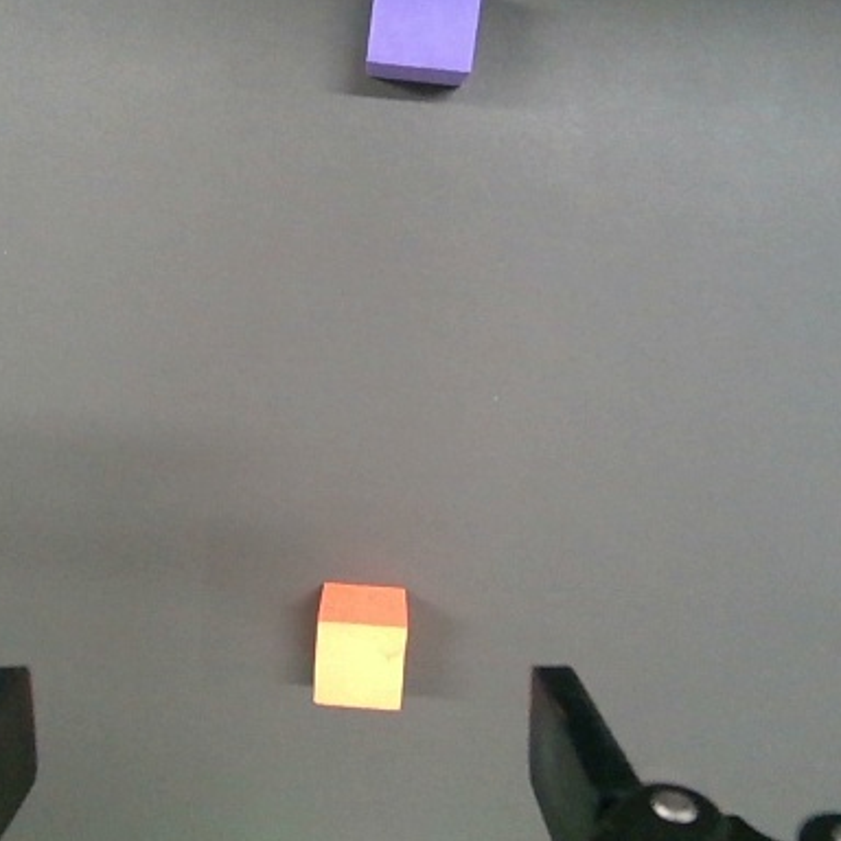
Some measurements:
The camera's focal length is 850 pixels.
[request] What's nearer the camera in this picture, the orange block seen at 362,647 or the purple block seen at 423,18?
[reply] The purple block sits closer.
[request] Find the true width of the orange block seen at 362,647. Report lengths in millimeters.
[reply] It measures about 61 millimeters.
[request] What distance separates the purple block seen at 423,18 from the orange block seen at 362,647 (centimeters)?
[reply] My estimate is 39.4 centimeters.
